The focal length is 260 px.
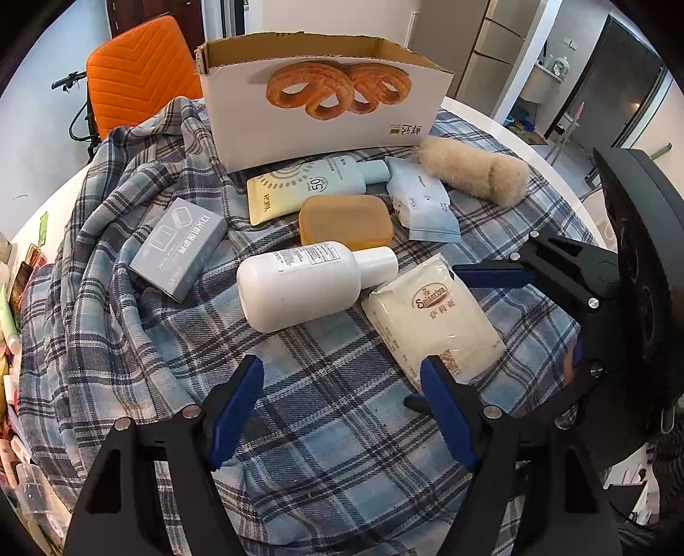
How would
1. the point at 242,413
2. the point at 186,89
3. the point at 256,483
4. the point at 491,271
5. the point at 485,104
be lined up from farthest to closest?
the point at 485,104 > the point at 186,89 > the point at 491,271 > the point at 256,483 > the point at 242,413

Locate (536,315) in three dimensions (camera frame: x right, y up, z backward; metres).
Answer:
(0.156, -0.021, -0.168)

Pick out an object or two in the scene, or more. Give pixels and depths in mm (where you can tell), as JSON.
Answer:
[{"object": "plaid cloth", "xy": [299, 449], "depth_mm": 121}, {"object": "blue pouch", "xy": [423, 205], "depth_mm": 163}, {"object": "orange chair", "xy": [137, 72]}, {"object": "white bottle", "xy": [307, 284], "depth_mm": 121}, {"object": "furry beige roll", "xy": [475, 168], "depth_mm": 180}, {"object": "sunscreen tube", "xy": [307, 187], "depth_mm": 178}]

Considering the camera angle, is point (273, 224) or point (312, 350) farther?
point (273, 224)

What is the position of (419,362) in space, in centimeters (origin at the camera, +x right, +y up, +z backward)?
(4.1, -3.9, -13.1)

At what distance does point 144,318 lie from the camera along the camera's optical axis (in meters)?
0.133

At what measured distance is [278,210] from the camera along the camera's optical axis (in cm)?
17.5

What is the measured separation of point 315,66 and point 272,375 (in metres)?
0.198

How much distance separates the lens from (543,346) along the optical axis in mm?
156

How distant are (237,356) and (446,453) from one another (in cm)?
13.4

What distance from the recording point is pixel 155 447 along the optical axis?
56 millimetres

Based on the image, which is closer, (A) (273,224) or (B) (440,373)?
(B) (440,373)

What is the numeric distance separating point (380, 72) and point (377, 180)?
0.091 meters

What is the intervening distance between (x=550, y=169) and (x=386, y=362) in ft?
1.355

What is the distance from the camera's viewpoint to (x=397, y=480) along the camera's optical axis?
115 millimetres

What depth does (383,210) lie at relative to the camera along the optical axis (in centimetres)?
16.9

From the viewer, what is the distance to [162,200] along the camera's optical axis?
17.7 cm

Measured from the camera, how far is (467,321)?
135 millimetres
